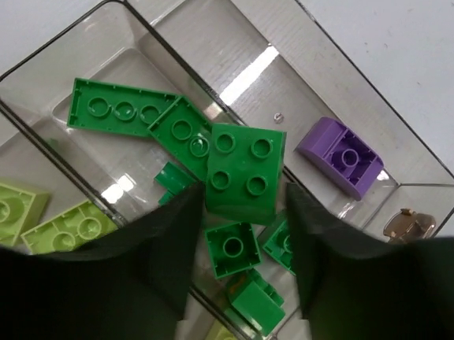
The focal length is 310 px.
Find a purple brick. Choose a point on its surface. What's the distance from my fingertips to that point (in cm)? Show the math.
Where the fingertips would meet: pixel (242, 189), depth ≈ 14.9 cm
Purple brick: pixel (339, 153), depth ≈ 22.1 cm
Forward = object depth - fingertip depth = 22.1 - 14.9 = 7.2 cm
Right of the fingertips ≈ 6.6 cm
Down from the fingertips ≈ -1.8 cm
Distance = √(forward² + right² + down²) = √(7.2² + 6.6² + (-1.8)²) = 9.9 cm
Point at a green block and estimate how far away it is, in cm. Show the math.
Pixel: (104, 107)
Edges: (118, 133), (126, 85)
Span in the image = √((126 - 118)² + (133 - 85)²) = 49 px
True span ≈ 3.1 cm
Distance from the camera = focal length × true span / span in the image = 310 × 3.1 / 49 = 19.6 cm
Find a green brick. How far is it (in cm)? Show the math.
Pixel: (181, 129)
Edges: (174, 155), (208, 121)
Span in the image = √((208 - 174)² + (155 - 121)²) = 48 px
True span ≈ 3.0 cm
Distance from the camera = focal length × true span / span in the image = 310 × 3.0 / 48 = 19.4 cm
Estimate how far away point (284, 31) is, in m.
0.242
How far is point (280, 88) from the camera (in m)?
0.237
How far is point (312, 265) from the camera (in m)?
0.082
